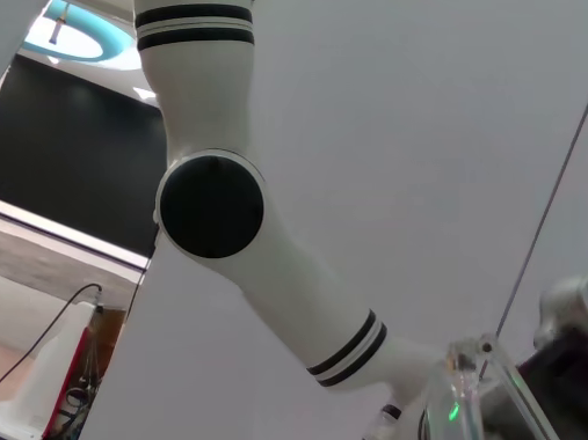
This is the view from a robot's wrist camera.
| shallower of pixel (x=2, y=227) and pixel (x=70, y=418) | pixel (x=70, y=418) |
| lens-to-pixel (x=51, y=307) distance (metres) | 4.4 |
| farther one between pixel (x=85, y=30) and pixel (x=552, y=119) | pixel (x=85, y=30) |
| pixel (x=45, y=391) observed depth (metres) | 2.1 |
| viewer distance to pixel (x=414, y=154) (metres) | 0.8 |
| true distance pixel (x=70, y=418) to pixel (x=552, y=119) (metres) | 1.7 |
